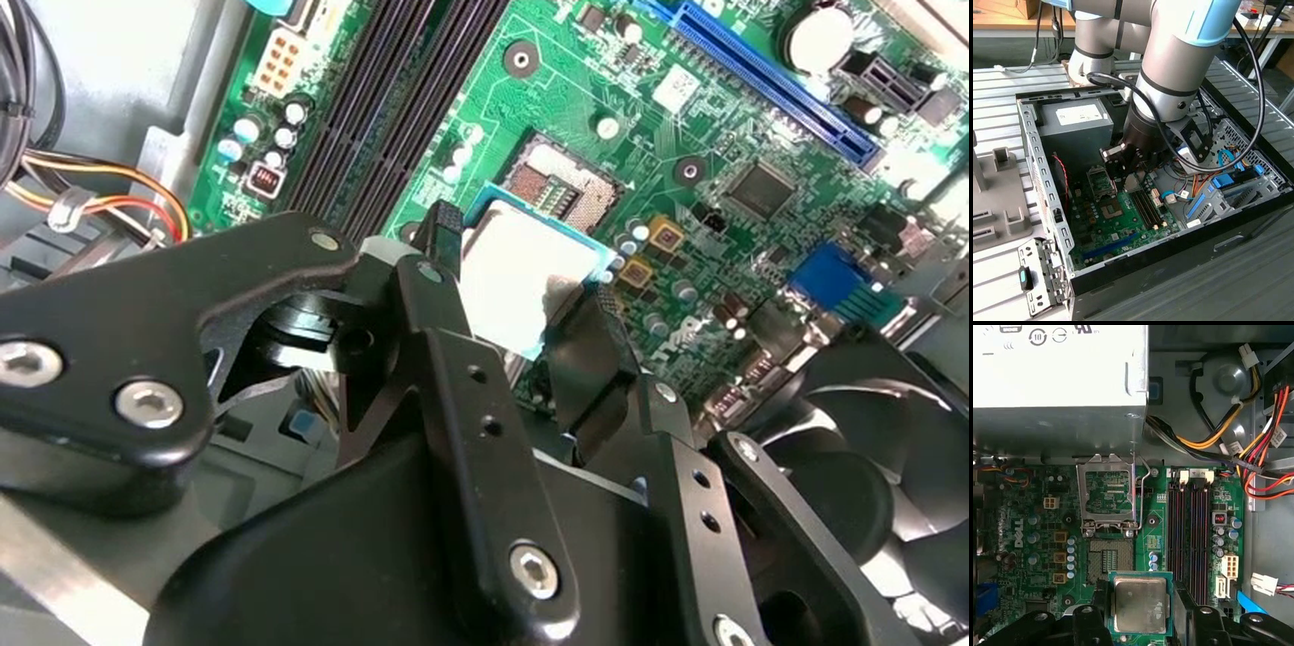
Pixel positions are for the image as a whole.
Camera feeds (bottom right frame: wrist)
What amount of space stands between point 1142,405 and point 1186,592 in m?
0.10

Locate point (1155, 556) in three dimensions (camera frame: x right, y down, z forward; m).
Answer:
(0.019, 0.062, 0.232)

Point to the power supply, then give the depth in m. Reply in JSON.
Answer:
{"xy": [1028, 365], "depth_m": 0.097}

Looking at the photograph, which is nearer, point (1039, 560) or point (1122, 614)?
point (1122, 614)

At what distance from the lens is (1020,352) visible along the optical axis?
3.80 inches

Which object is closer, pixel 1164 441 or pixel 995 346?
pixel 995 346

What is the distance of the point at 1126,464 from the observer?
0.693ft

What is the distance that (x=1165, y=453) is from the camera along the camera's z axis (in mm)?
246

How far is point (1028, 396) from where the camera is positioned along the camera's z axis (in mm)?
97

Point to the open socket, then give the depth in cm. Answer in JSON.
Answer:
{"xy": [1106, 559], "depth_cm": 23.4}

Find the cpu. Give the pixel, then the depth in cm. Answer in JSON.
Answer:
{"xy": [1140, 603], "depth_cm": 15.2}

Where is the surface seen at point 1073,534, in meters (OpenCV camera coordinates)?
(-0.054, 0.044, 0.235)

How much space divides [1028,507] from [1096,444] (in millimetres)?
102

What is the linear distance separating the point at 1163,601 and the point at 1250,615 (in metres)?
0.06

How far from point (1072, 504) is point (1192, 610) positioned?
0.15m

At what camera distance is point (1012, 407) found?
0.10 m

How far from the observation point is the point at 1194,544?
23.1 centimetres

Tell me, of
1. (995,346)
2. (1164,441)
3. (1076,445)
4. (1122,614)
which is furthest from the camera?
(1164,441)

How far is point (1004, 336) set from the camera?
97 mm

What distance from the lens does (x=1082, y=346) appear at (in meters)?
0.10
